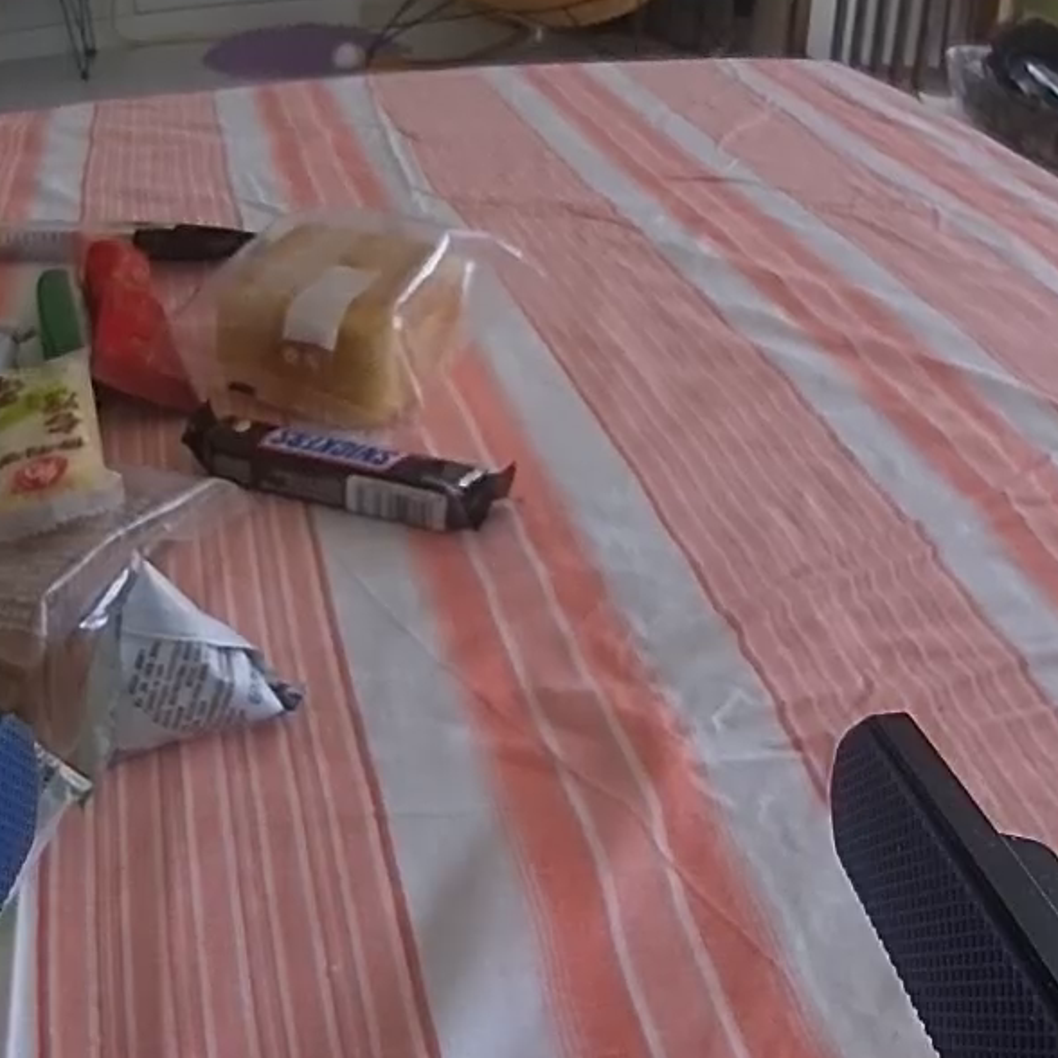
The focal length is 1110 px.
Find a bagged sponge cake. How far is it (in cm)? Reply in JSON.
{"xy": [331, 317], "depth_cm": 36.4}
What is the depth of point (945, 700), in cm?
27.5
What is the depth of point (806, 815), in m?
0.246
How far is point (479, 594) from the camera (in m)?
0.318
